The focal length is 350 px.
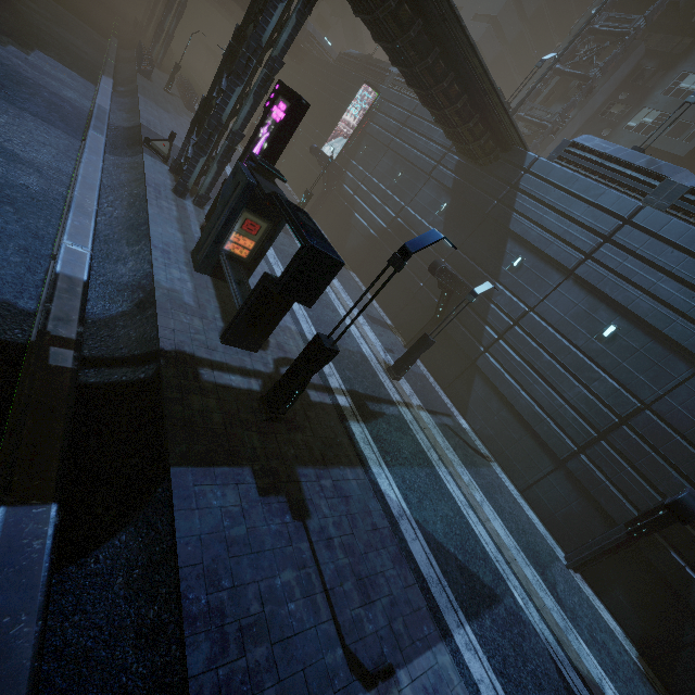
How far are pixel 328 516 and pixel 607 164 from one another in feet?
64.4

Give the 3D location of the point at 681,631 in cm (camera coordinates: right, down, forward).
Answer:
(1080, 918, 1123)

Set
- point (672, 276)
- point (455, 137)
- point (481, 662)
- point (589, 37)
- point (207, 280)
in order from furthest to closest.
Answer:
1. point (589, 37)
2. point (455, 137)
3. point (672, 276)
4. point (207, 280)
5. point (481, 662)

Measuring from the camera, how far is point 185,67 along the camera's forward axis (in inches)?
2277

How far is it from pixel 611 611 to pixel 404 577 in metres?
10.6

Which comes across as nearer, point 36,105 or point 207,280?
point 207,280

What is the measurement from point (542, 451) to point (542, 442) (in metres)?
0.37

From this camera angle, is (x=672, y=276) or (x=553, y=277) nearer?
(x=672, y=276)

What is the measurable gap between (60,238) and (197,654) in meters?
10.6

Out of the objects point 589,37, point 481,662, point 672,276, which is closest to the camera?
point 481,662

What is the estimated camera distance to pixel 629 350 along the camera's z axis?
45.5 ft

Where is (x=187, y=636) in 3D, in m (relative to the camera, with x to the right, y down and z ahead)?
(-2.05, 3.70, 4.45)

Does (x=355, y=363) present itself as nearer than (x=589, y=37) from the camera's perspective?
Yes

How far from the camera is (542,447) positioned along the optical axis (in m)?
15.2

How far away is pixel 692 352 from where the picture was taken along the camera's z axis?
12.5m

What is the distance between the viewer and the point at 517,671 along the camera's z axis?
7.61 metres

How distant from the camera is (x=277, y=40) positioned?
13.0m

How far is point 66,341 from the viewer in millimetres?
6852

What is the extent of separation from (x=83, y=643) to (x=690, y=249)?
65.7 feet

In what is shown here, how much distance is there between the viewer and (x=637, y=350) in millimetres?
13695

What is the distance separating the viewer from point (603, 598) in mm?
12680

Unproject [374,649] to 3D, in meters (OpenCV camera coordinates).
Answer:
(0.45, 5.13, 5.90)

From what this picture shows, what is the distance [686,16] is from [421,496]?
4325 cm
